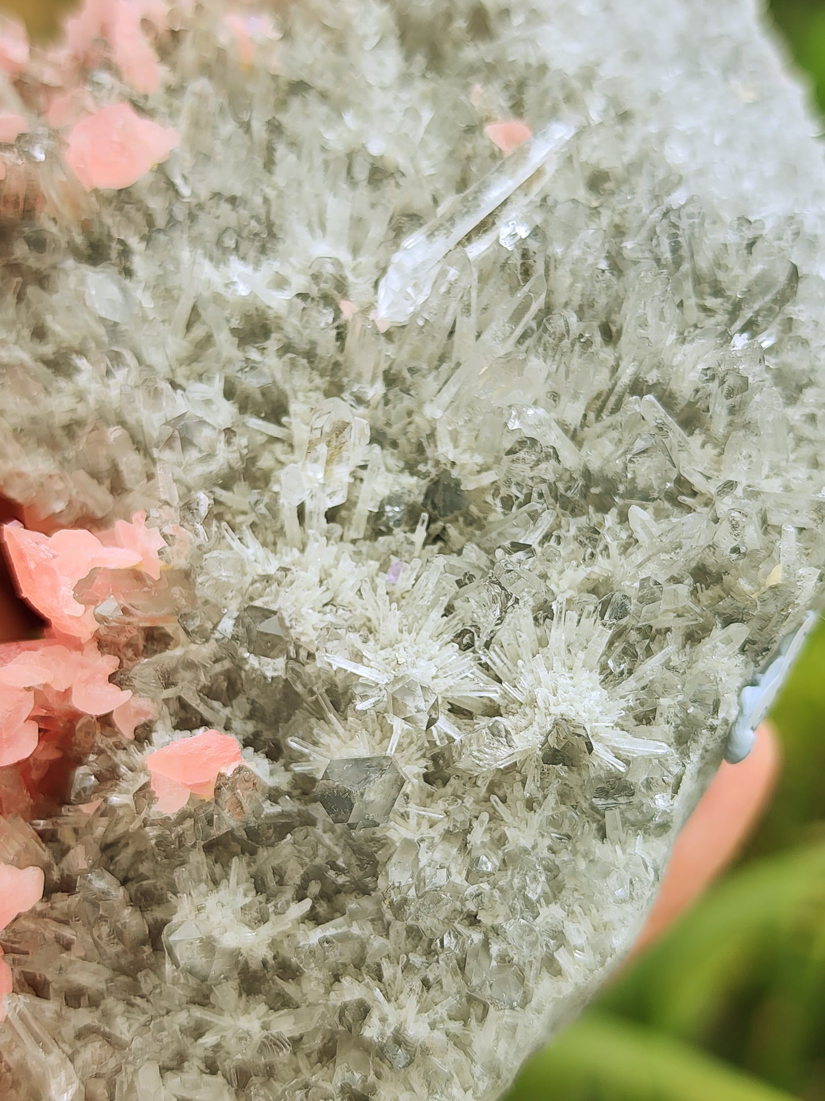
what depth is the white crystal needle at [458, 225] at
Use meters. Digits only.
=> 0.140
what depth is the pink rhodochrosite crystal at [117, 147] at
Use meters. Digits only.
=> 0.143
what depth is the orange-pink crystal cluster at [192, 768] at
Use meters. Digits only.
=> 0.121
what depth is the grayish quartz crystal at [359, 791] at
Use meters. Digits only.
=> 0.117
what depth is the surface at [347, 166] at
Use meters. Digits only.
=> 0.149
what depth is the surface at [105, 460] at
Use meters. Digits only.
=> 0.133
